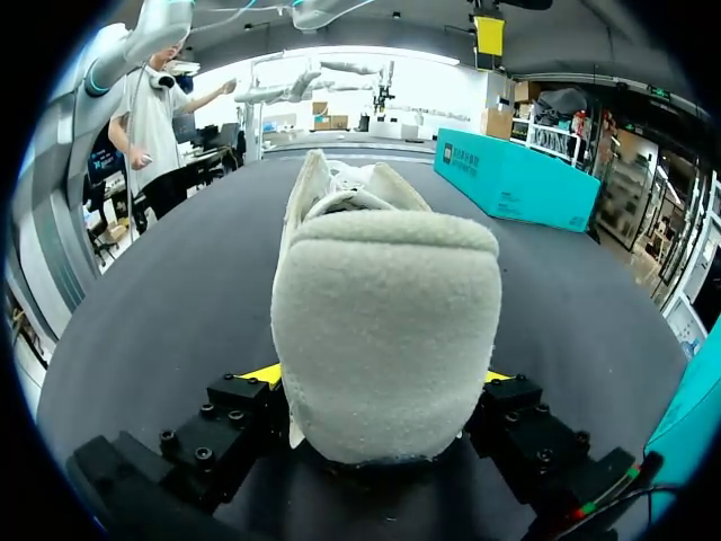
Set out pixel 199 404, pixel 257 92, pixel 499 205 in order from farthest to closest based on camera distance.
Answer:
pixel 257 92 → pixel 499 205 → pixel 199 404

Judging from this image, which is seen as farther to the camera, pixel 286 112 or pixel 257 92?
pixel 286 112

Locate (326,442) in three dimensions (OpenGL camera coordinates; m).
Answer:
(-0.016, -0.054, -0.063)

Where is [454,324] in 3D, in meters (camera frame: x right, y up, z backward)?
(0.020, -0.012, -0.057)

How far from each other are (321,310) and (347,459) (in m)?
0.052

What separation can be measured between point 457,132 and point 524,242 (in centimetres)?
33.2

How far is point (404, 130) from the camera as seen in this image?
1693 millimetres

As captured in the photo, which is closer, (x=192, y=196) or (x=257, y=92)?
(x=192, y=196)

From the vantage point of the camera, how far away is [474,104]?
10.571ft

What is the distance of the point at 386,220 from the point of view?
58 mm

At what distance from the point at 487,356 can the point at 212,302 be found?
0.211 m

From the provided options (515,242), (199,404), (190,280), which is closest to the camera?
(199,404)

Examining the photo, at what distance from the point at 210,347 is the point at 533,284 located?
31.4cm

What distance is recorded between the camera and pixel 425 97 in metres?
3.112

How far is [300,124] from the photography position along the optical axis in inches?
137.56

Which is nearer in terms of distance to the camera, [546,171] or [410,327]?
[410,327]

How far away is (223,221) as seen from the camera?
310 millimetres

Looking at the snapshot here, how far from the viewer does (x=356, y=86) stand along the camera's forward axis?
1.712 meters

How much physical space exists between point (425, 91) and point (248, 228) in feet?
14.142

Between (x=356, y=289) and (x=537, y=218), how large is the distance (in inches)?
18.42

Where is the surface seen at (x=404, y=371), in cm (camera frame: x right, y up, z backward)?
(0.7, -2.4, -5.7)

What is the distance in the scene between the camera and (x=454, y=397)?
6.1 centimetres

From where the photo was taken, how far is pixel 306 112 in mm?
3364
